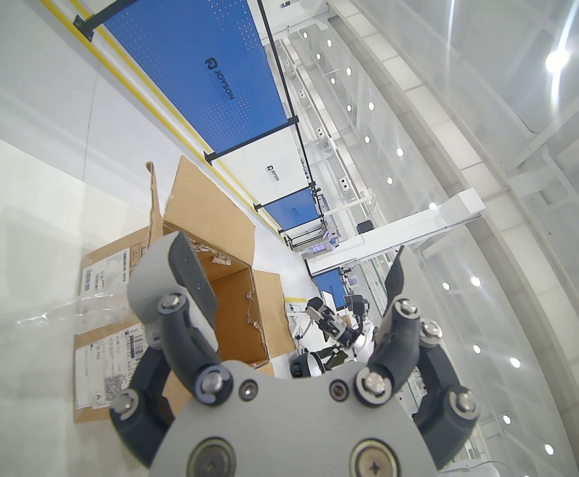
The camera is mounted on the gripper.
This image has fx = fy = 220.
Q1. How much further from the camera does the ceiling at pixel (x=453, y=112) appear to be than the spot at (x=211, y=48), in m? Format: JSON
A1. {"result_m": 3.23}

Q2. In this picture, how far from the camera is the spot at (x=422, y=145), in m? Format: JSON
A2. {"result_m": 5.55}

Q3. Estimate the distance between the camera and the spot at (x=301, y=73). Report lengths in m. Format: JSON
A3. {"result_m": 7.71}

